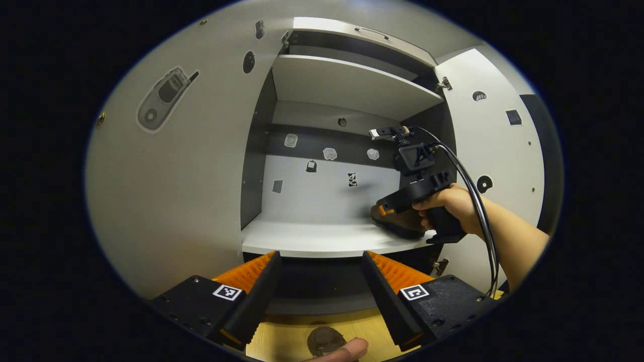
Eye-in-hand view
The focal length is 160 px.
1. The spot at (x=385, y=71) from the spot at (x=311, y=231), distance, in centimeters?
63.3 cm.
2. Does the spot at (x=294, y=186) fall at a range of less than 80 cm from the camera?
Yes.
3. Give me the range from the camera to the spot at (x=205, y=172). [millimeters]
115 mm.
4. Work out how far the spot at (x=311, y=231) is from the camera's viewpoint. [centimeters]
34.3 cm.
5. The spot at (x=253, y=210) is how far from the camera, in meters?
0.374 m.
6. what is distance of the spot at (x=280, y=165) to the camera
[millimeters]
477 mm.
